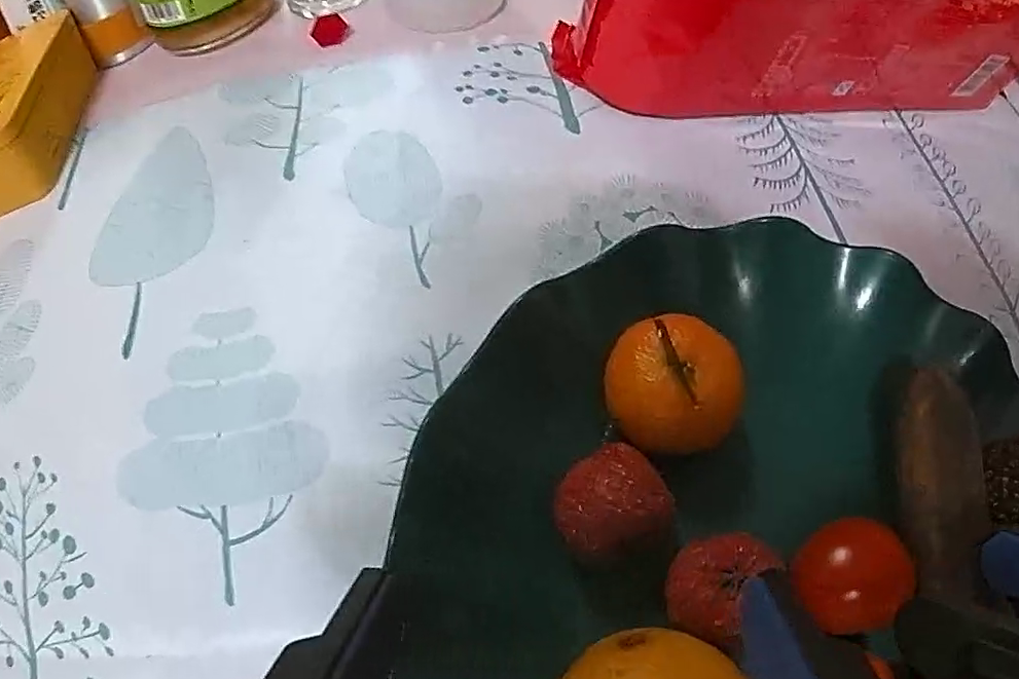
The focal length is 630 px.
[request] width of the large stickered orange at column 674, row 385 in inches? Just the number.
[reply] 1.5
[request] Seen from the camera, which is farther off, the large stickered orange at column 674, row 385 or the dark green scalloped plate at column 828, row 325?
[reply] dark green scalloped plate
